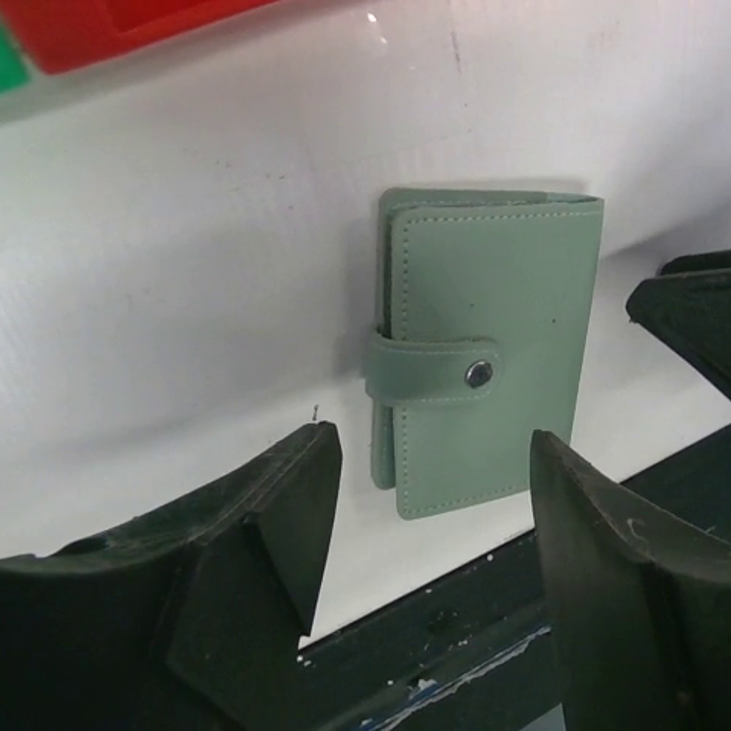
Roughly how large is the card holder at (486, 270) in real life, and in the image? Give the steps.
Actual span ≈ 10.9 cm
Edges: (468, 505), (493, 192)
Span in the image = √((493 - 468)² + (505 - 192)²) = 314 px
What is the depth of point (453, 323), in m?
0.184
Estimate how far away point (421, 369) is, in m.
0.183
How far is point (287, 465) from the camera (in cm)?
11.1
